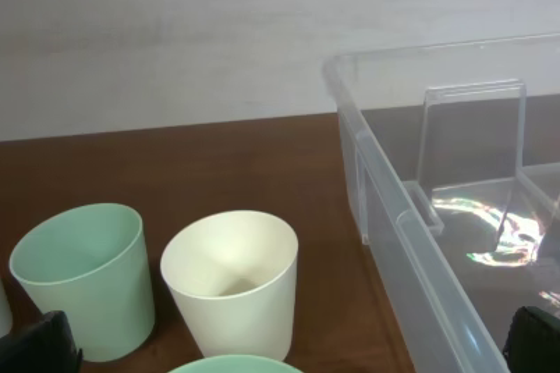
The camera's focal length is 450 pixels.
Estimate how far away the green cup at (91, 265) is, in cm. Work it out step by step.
Physical size ≈ 10.0 cm
Opposite edges: (54, 217), (146, 336)
Size in the image = √((146 − 54)² + (336 − 217)²) = 150 px
Depth = focal length × physical size ÷ size in the image = 450 × 10.0 ÷ 150 = 30.0 cm
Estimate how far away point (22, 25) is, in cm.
56.7
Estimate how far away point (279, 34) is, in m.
0.58
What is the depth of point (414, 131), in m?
0.42
